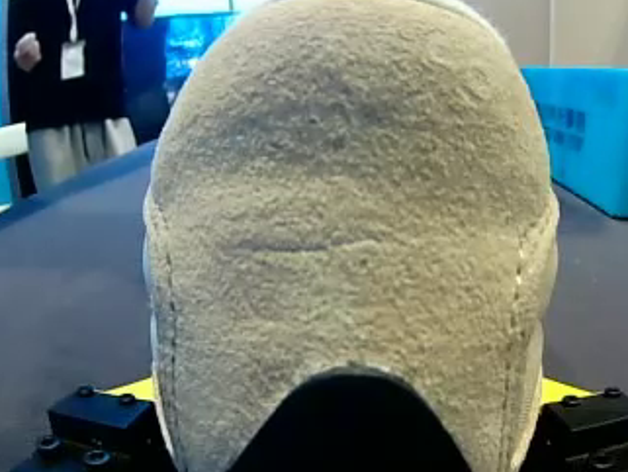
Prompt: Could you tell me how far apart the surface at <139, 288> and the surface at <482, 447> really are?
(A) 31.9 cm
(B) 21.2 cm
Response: B

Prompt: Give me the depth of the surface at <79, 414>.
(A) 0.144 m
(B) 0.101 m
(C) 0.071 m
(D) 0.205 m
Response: C

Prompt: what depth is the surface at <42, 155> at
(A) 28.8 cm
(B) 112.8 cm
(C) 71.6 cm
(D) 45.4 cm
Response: B

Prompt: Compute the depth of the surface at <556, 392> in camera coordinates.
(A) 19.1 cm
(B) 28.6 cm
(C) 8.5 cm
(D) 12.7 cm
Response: C

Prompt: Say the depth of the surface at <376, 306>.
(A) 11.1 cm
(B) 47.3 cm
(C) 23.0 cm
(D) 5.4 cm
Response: D

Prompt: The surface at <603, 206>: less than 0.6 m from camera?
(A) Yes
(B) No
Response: A

